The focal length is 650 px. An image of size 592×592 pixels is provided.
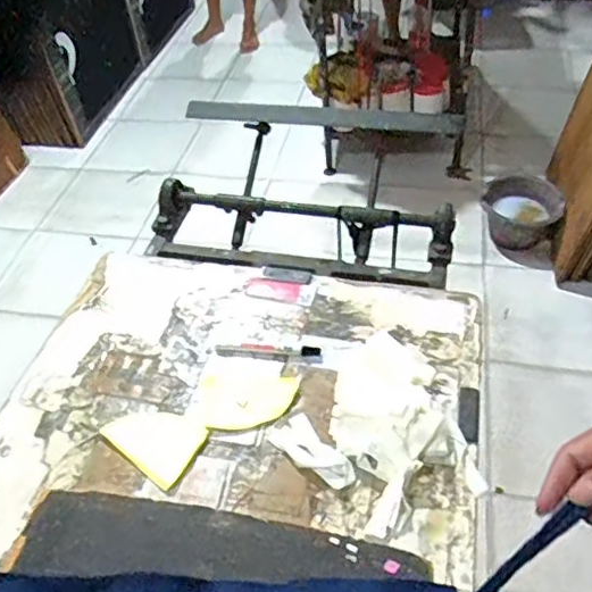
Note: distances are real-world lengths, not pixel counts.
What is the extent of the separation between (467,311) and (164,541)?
0.516 m

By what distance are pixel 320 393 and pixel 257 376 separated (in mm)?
88

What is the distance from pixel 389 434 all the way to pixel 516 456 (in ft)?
3.409

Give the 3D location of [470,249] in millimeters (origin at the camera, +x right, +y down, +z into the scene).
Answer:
(586, -156, 2166)

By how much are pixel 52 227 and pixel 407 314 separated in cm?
187.5

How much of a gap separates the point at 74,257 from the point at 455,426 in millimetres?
1821

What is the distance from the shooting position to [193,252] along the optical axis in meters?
1.080

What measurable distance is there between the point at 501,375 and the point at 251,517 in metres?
1.281

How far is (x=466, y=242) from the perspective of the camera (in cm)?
216.5

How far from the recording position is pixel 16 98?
8.634 ft

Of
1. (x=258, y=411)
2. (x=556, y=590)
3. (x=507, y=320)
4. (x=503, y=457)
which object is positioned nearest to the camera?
(x=258, y=411)

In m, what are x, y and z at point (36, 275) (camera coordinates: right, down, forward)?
(-0.898, -0.071, 2.240)

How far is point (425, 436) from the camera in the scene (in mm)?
765

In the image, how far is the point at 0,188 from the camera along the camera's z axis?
2.619 m

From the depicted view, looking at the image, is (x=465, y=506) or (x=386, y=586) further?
(x=465, y=506)

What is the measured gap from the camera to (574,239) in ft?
6.895

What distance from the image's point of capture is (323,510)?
0.729 m

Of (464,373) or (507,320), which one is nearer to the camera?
(464,373)

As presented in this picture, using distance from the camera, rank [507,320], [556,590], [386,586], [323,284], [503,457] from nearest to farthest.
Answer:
1. [386,586]
2. [323,284]
3. [556,590]
4. [503,457]
5. [507,320]

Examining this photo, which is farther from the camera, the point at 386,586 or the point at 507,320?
the point at 507,320

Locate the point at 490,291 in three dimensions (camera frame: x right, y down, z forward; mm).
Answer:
(610, -14, 2029)

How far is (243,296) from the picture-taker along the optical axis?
0.972 metres

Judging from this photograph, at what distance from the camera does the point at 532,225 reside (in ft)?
6.993
